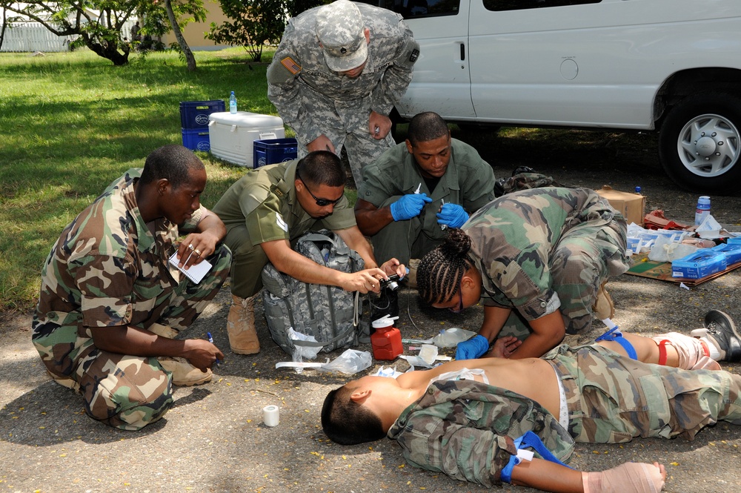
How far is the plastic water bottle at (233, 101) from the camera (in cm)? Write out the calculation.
Endpoints: (232, 90), (233, 114)
Actual span ≈ 24.9 cm
Span in pixels = √((233 − 232)² + (114 − 90)²) = 24 px
Focal length ≈ 700 px
Depth = focal length × actual span ÷ span in pixels = 700 × 24.9 ÷ 24 = 726.2 cm
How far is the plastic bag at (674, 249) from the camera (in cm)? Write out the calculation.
Endpoints: (655, 239), (694, 251)
Actual span ≈ 26.6 cm
Span in pixels = √((694 − 655)² + (251 − 239)²) = 41 px
Depth = focal length × actual span ÷ span in pixels = 700 × 26.6 ÷ 41 = 454.1 cm
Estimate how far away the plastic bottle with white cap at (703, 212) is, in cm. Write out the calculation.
Endpoints: (701, 195), (698, 225)
Actual span ≈ 20.9 cm
Span in pixels = √((701 − 698)² + (225 − 195)²) = 30 px
Depth = focal length × actual span ÷ span in pixels = 700 × 20.9 ÷ 30 = 487.7 cm
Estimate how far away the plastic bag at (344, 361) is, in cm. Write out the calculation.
Endpoints: (319, 370), (372, 357)
Actual span ≈ 26.7 cm
Span in pixels = √((372 − 319)² + (370 − 357)²) = 55 px
Depth = focal length × actual span ÷ span in pixels = 700 × 26.7 ÷ 55 = 339.8 cm
